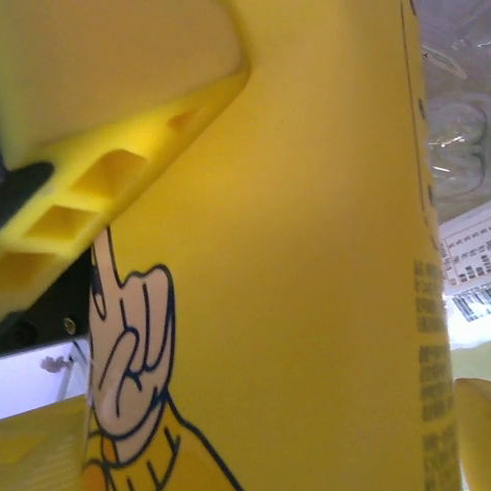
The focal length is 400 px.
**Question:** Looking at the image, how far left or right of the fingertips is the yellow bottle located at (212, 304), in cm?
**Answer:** left: 1.3

